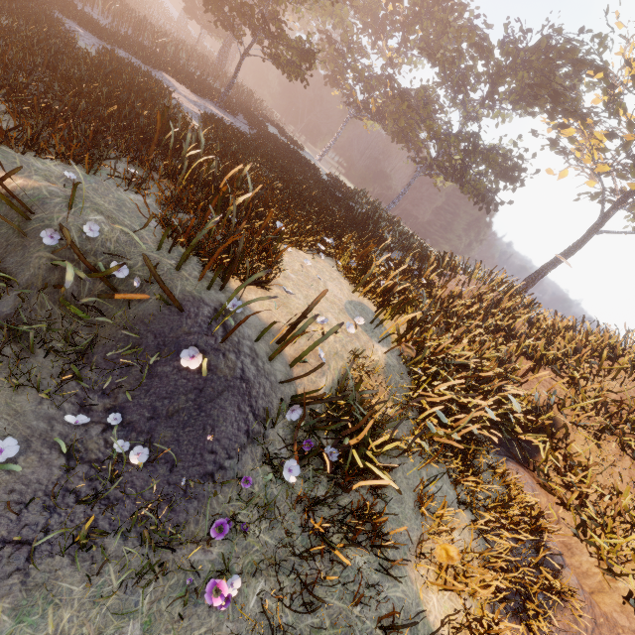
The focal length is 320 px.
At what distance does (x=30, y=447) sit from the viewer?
3.14 meters

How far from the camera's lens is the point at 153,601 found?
288cm

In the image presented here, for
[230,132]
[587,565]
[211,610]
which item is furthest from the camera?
[230,132]

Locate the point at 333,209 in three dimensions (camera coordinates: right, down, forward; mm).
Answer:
(783, -5150, 15188)

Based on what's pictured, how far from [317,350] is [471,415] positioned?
3.58 m

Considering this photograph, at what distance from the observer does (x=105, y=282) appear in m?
4.31

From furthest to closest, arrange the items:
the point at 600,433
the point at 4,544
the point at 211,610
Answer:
the point at 600,433
the point at 211,610
the point at 4,544

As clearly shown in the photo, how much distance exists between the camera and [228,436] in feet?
12.5

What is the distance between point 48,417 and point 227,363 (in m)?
1.95

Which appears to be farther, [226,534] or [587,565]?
[587,565]

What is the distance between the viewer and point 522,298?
14531mm

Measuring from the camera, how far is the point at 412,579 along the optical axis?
4.21 metres

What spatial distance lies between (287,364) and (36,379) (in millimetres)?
3037

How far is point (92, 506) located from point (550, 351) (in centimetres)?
1286

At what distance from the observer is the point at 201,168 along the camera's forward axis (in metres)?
8.14

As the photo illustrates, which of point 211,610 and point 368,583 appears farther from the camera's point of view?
point 368,583

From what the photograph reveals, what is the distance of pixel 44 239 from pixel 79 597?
3697mm

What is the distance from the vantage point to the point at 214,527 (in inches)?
126

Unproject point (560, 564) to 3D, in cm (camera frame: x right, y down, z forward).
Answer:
(475, 483, 622)

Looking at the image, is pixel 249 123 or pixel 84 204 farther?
pixel 249 123

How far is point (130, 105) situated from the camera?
25.7 feet

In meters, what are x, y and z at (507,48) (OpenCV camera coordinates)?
(14.55, -20.63, 24.31)

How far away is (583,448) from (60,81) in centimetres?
1624
